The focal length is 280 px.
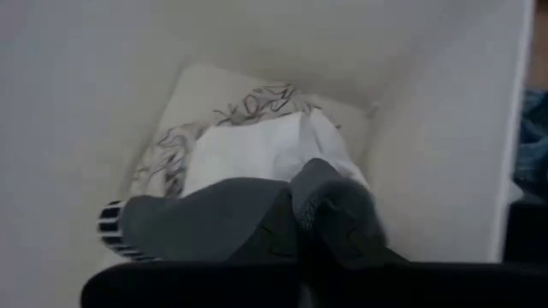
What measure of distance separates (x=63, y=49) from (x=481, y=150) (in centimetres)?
26.9

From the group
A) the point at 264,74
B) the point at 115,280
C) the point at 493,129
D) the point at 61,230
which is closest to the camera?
the point at 115,280

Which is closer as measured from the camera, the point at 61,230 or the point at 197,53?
the point at 61,230

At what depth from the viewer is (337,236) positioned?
0.07m

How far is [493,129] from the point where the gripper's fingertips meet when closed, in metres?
0.11

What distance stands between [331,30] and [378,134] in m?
0.12

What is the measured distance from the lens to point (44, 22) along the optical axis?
6.81 inches

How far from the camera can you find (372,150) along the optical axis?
0.29 metres

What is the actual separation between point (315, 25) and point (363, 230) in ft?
0.71

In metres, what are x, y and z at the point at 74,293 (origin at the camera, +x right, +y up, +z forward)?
(-0.195, -0.132, 0.265)

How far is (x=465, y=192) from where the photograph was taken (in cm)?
14.9

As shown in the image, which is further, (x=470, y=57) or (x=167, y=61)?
(x=167, y=61)

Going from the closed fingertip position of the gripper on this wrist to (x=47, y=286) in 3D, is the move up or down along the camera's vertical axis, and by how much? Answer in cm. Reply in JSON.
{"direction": "down", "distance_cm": 9.0}

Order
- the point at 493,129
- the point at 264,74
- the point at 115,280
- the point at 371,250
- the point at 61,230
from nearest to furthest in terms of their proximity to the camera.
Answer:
the point at 115,280
the point at 371,250
the point at 493,129
the point at 61,230
the point at 264,74

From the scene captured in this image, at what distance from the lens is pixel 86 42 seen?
0.20 m

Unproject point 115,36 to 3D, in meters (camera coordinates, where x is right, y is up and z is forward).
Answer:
(-0.132, 0.100, 0.227)

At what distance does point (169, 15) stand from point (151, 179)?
16.7cm

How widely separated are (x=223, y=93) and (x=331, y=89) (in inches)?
4.99

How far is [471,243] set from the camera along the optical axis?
0.447ft

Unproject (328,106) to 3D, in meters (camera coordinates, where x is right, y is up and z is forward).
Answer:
(0.059, 0.058, 0.315)

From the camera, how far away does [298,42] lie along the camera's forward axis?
0.27 m

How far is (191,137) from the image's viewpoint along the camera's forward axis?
267 mm

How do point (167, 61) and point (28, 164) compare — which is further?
point (167, 61)

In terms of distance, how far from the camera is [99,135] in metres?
0.24

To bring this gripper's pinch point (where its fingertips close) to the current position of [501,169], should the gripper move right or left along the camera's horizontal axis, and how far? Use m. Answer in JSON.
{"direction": "right", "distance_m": 0.097}

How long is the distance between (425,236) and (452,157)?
52 millimetres

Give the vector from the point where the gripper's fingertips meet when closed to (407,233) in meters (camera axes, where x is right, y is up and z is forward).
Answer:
(0.079, -0.033, 0.077)
